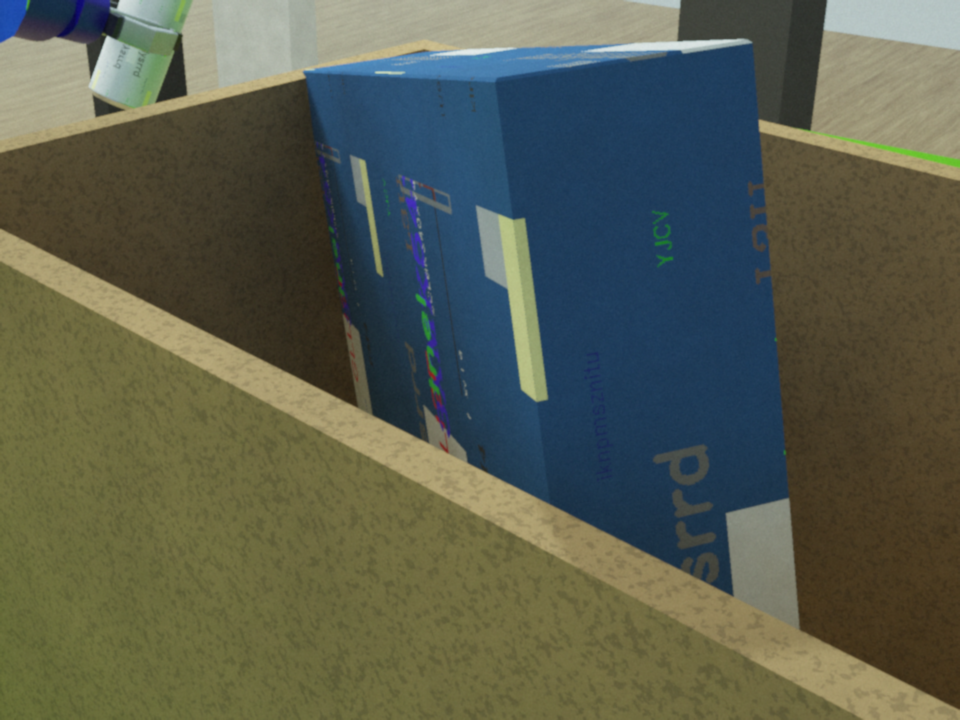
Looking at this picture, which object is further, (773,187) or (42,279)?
(773,187)

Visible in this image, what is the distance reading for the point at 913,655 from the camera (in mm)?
498

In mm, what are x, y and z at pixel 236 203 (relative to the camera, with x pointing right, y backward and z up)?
(-97, -520, 62)

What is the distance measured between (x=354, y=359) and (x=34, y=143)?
0.161 meters

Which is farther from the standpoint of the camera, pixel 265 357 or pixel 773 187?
pixel 265 357

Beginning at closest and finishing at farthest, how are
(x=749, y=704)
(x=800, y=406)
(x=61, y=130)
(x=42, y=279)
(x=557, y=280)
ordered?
1. (x=749, y=704)
2. (x=557, y=280)
3. (x=42, y=279)
4. (x=61, y=130)
5. (x=800, y=406)

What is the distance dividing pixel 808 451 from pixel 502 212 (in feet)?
0.867

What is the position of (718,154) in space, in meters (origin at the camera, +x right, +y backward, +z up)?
(0.050, -0.276, 0.043)

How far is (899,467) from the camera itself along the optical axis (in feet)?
1.555

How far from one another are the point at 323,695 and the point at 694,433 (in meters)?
0.109

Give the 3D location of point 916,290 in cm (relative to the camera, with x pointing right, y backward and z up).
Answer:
(14.9, -44.6, 2.4)

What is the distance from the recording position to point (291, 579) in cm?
30.5

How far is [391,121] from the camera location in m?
0.371

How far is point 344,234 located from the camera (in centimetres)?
50.7

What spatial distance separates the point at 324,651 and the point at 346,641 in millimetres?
11

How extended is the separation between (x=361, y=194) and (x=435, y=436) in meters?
0.097

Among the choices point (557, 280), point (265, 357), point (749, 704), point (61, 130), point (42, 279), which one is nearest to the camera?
point (749, 704)

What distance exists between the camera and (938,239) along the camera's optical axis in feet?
1.425

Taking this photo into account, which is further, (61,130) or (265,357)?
(265,357)

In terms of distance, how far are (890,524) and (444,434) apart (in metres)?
0.194

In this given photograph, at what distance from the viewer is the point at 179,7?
3.466 feet

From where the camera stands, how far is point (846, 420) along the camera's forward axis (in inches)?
19.02

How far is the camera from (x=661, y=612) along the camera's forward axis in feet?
0.733
